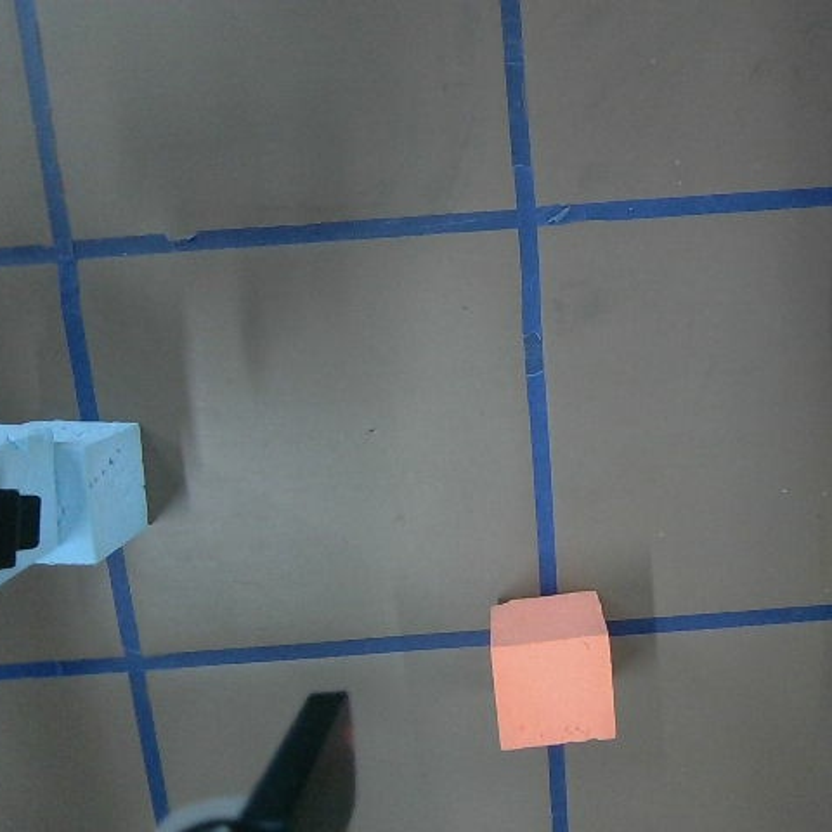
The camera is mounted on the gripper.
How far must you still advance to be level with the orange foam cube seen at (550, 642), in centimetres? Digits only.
24.1
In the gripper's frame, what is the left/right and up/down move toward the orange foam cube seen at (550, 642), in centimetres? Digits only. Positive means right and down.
[-0.4, 8.4]
